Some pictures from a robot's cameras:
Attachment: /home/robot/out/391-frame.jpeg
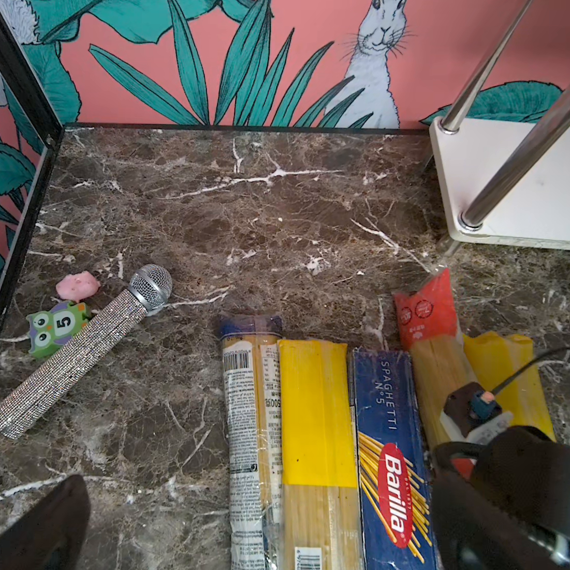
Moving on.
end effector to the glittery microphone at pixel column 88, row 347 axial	0.262 metres.
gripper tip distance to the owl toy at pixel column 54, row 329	0.402 metres.
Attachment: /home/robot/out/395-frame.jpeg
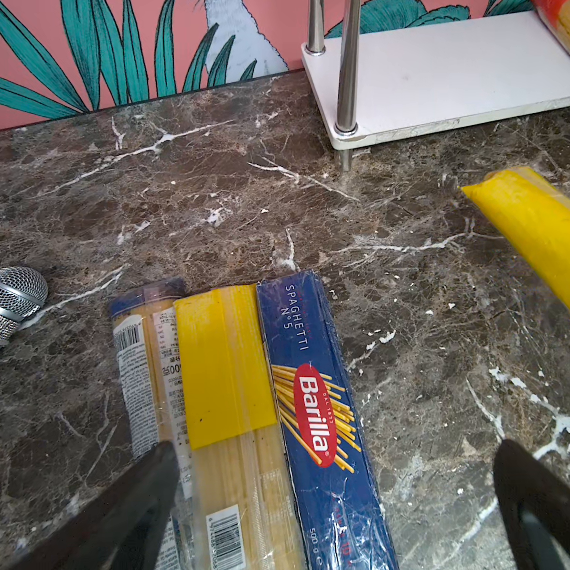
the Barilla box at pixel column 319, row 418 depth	0.288 metres.
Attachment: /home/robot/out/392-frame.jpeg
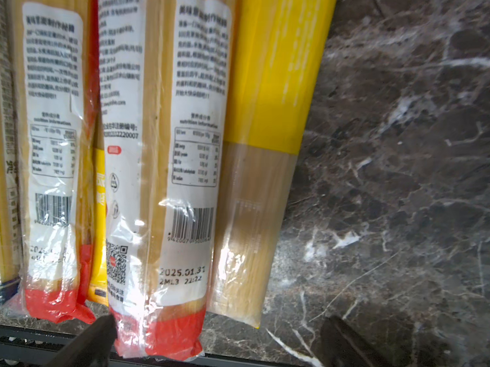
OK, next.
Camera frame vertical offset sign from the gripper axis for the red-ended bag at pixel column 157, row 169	Up.
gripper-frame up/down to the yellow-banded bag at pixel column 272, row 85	Up 0.087 metres.
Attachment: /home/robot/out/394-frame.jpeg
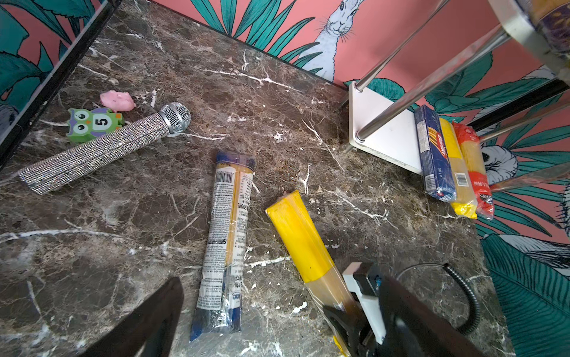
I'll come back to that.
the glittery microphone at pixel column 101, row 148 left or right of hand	Left.
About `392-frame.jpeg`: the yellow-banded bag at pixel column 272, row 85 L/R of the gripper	Right.
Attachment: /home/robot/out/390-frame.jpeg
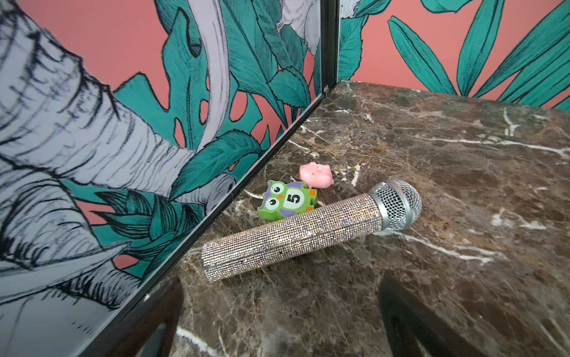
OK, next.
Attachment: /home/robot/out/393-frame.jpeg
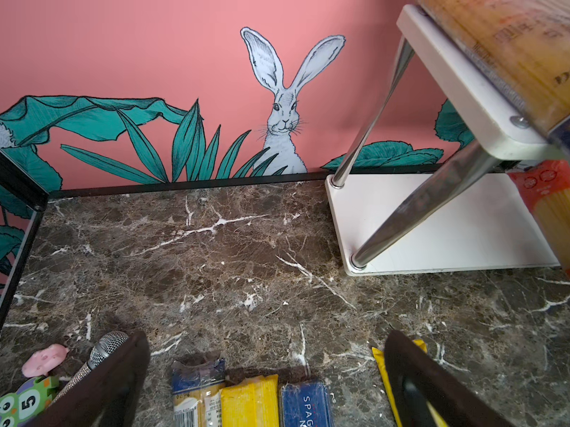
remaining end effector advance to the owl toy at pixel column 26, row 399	0.124 metres.
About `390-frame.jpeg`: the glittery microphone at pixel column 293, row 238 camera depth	0.198 metres.
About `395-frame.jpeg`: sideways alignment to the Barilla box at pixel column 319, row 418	Left 0.009 metres.
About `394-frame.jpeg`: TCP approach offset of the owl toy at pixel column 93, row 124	0.265 metres.
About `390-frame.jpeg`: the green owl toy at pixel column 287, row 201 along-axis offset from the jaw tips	0.149 metres.
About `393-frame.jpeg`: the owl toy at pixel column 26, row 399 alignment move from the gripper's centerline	Left 0.324 metres and down 0.280 metres.
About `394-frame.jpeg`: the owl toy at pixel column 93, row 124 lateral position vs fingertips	Left 0.296 metres.
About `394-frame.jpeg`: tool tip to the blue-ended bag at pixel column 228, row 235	0.247 metres.
